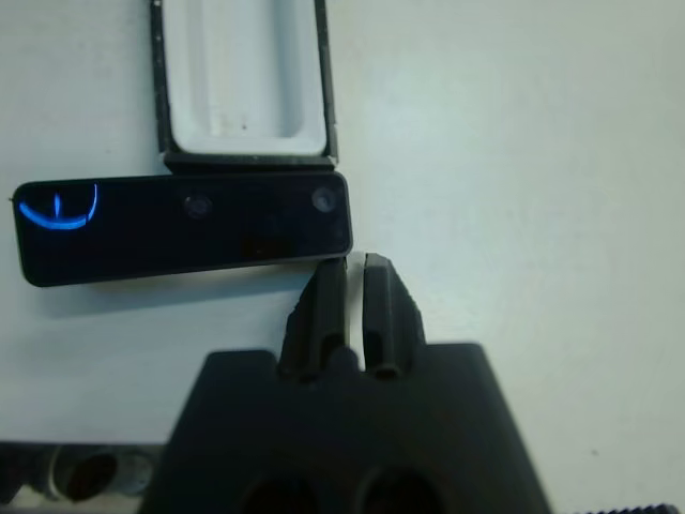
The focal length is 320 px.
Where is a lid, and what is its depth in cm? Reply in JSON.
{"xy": [243, 90], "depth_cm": 10.6}
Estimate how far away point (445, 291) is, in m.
0.13
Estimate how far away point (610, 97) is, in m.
0.15
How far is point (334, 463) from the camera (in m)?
0.04
